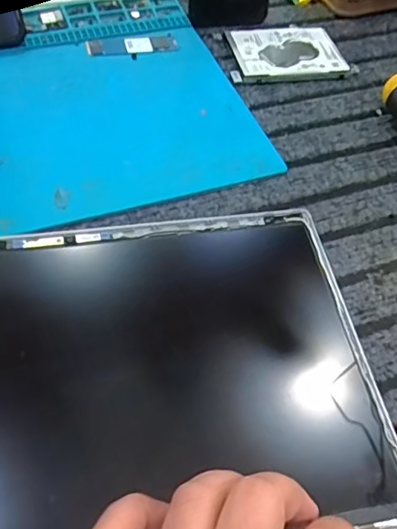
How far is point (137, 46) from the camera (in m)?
0.465
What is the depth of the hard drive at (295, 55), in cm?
47.7
